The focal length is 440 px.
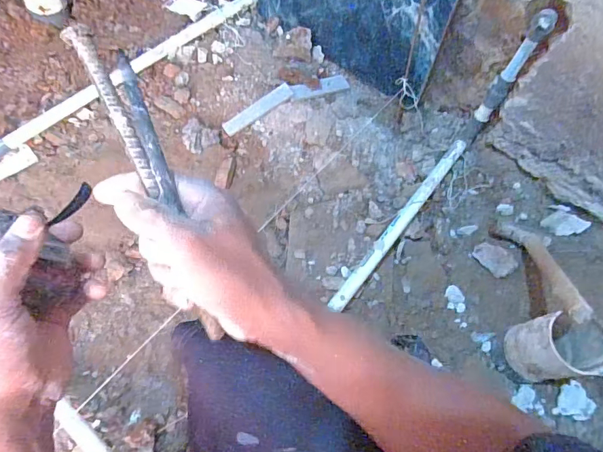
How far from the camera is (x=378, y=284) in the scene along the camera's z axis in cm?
83.4

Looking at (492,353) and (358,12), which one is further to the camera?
(358,12)

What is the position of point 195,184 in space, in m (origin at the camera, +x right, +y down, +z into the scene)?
(-0.068, -0.026, 0.281)

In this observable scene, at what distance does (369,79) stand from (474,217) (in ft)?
1.279

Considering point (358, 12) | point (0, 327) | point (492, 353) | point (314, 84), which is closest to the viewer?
point (0, 327)

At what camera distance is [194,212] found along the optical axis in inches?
10.83

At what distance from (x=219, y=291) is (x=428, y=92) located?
840mm

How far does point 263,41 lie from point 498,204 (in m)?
0.641

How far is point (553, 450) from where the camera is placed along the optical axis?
28.6cm

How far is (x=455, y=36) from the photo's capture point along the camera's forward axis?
0.843m

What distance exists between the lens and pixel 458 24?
32.46 inches

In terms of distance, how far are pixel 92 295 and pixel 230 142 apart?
0.684 metres

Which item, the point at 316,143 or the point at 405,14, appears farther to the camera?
the point at 316,143

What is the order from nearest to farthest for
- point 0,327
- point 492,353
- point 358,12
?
point 0,327 < point 492,353 < point 358,12

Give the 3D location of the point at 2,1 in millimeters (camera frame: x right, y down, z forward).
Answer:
(-733, -550, 1065)

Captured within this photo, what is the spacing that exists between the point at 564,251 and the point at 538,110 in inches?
11.41

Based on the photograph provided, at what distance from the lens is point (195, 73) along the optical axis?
3.354 feet

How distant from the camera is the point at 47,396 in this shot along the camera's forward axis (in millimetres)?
285

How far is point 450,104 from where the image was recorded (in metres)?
0.963

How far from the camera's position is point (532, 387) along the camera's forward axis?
78.3cm

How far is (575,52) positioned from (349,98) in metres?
0.439

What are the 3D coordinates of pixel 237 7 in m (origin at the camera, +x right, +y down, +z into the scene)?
(-0.157, -0.533, 1.075)

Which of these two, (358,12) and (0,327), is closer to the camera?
(0,327)
